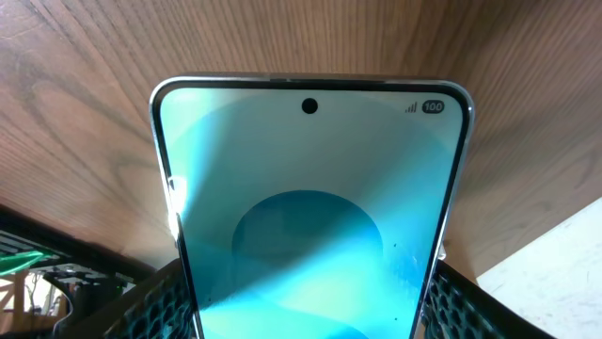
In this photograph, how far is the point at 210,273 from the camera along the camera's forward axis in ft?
0.285

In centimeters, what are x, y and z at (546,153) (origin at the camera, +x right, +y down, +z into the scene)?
(25.8, -1.8, 32.2)

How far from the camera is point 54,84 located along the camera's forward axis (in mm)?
192

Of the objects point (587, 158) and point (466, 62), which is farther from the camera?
point (587, 158)

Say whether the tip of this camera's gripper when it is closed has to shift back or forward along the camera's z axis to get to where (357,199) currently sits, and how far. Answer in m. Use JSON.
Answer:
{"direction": "back", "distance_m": 0.020}

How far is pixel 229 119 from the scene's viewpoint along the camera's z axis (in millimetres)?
68

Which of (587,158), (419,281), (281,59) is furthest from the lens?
(587,158)

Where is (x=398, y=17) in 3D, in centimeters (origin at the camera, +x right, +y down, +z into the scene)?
(5.5, -8.8, 17.6)

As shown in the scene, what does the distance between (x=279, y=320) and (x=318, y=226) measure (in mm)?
38

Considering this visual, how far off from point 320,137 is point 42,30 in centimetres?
18.5

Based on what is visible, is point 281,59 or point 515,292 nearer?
point 281,59

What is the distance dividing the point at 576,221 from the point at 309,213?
630mm

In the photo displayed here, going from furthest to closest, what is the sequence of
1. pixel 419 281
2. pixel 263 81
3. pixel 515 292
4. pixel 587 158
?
pixel 515 292, pixel 587 158, pixel 419 281, pixel 263 81

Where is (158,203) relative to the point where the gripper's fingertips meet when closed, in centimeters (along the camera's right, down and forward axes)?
(-16.0, 0.4, 24.3)

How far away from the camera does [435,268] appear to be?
0.084 metres

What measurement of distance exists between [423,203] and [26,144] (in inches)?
11.69

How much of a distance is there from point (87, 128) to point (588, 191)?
1.971 ft

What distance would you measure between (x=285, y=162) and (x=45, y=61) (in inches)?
7.59

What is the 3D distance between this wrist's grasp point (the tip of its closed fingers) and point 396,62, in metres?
0.163

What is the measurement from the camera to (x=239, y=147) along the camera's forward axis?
0.071 meters

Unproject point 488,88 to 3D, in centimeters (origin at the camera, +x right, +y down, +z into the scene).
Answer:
(14.2, -6.2, 23.2)

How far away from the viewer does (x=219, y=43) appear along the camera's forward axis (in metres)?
0.180

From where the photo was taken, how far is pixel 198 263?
85mm

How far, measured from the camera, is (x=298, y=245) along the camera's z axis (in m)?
0.082

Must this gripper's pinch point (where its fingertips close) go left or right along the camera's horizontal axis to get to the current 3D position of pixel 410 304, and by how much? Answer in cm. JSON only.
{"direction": "right", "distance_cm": 3.2}

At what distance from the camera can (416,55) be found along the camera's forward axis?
0.654 feet

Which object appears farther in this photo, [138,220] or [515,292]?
[515,292]
